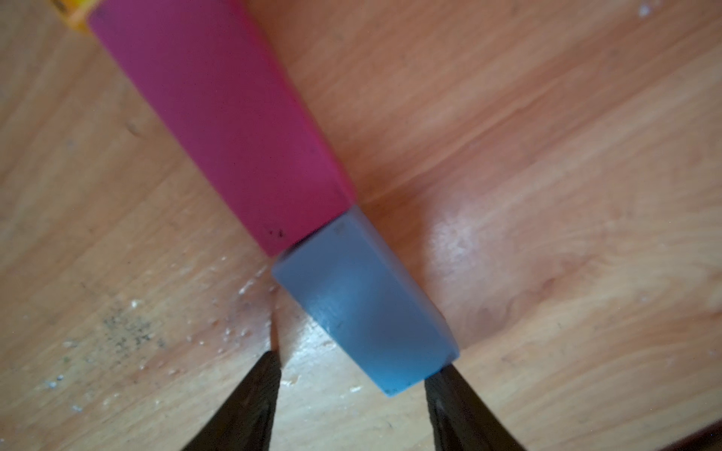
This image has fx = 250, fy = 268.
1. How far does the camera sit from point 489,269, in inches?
Approximately 3.5 in
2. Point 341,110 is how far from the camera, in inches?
Approximately 2.8 in
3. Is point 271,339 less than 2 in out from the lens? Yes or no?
No
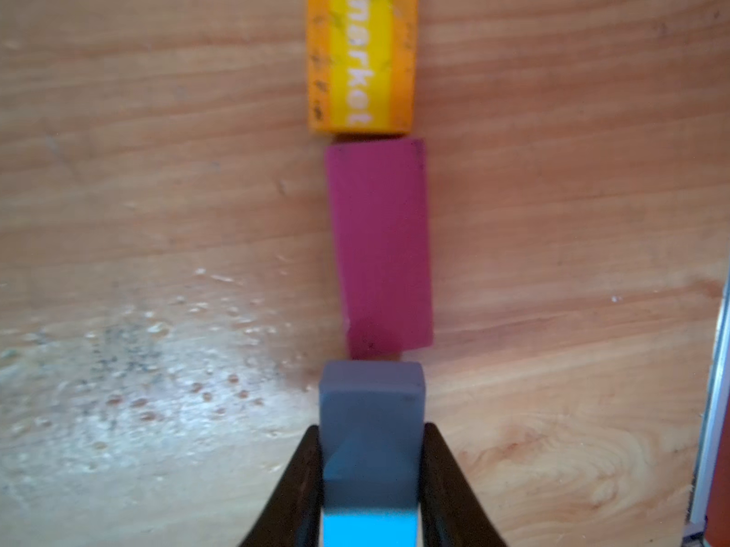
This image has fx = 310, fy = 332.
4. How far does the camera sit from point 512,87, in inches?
Approximately 4.0 in
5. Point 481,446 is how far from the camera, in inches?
Approximately 5.3 in
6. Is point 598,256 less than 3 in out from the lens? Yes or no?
No
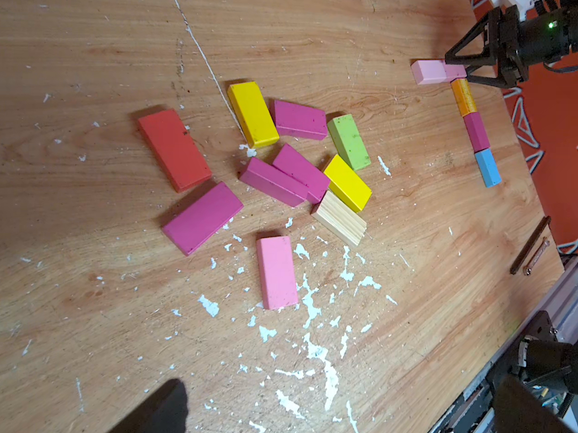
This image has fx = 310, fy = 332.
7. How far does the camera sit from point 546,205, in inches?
Approximately 23.4 in
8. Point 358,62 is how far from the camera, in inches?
Approximately 15.7 in
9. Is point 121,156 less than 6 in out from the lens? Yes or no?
No
